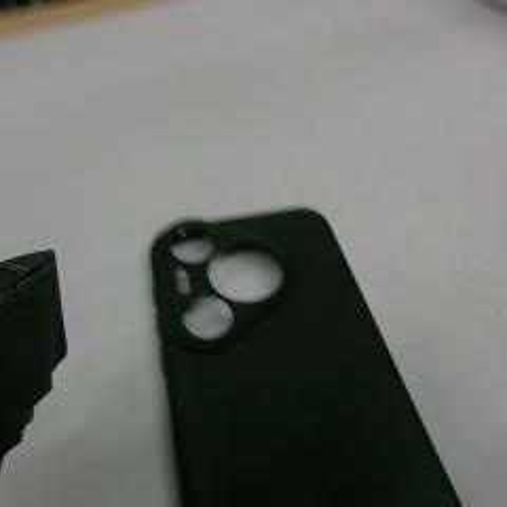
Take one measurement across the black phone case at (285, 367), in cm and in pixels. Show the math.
Actual size ~ 7.5 cm
Edges: (166, 381), (388, 355)
Apparent size = sqrt((388 - 166)**2 + (381 - 355)**2) = 224 px
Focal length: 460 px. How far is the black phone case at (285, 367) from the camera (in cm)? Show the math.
Distance = focal length * actual size / apparent size = 460 * 7.5 / 224 = 15.4 cm
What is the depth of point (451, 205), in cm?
21.9
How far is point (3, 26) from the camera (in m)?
0.392
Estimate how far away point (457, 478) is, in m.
0.140
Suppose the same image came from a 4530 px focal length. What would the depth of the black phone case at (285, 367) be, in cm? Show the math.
Distance = focal length * actual size / apparent size = 4530 * 7.5 / 224 = 151.7 cm
